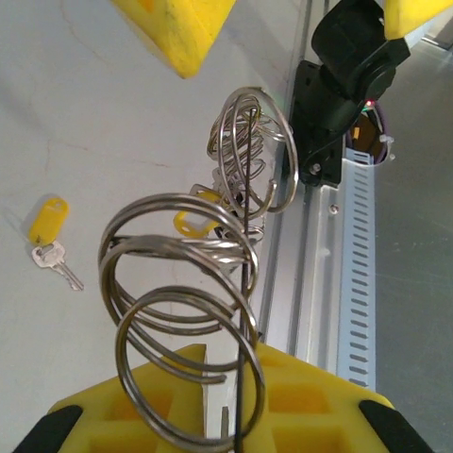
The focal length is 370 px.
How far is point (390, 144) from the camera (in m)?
0.489
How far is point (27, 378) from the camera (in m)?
0.268
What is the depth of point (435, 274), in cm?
41.2
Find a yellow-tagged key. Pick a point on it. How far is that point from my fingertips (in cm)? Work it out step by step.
Where the fingertips would meet: pixel (220, 364), depth ≈ 9.4 cm
Yellow-tagged key: pixel (49, 221), depth ≈ 32.1 cm
Ahead = object depth − fingertip depth = 32.1 − 9.4 = 22.7 cm
Right of the fingertips ≈ -14.5 cm
Down from the fingertips ≈ -3.9 cm
Total distance = √(ahead² + right² + down²) = √(22.7² + (-14.5)² + (-3.9)²) = 27.2 cm
